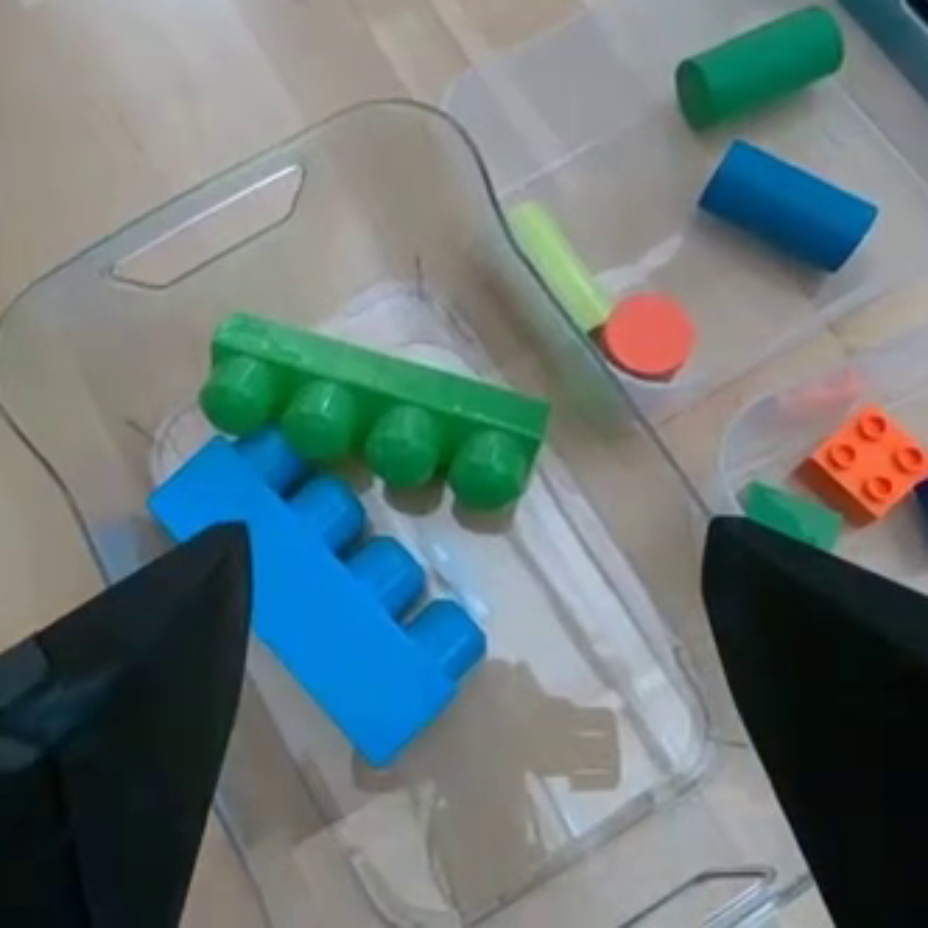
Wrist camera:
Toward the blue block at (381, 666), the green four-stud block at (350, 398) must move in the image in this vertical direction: down.
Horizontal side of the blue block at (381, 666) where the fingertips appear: right
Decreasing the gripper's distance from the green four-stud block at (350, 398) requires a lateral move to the left.
